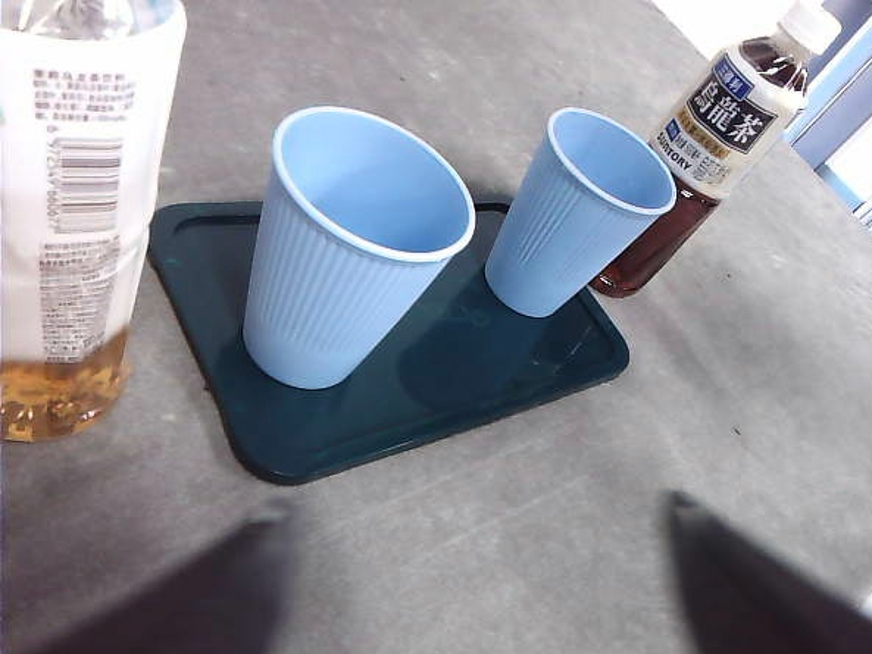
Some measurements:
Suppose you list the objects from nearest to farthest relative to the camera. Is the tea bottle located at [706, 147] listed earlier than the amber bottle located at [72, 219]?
no
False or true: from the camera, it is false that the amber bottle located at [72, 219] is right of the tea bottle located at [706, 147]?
true
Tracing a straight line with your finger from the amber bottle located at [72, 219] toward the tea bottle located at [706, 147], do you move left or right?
right
